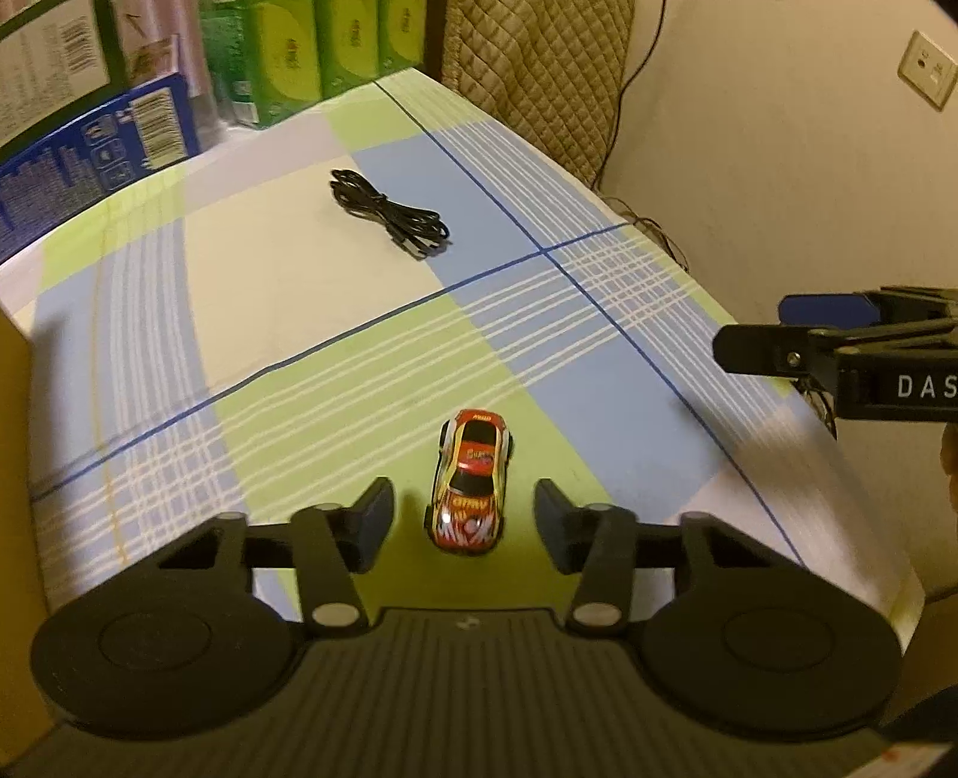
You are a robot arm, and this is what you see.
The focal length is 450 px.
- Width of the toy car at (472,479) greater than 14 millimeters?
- yes
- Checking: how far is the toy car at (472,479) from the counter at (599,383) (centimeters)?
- 9.7 centimeters
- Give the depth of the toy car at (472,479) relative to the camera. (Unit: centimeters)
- 17.9 centimeters
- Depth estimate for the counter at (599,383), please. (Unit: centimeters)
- 23.4 centimeters
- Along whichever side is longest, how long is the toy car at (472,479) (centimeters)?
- 6.3 centimeters
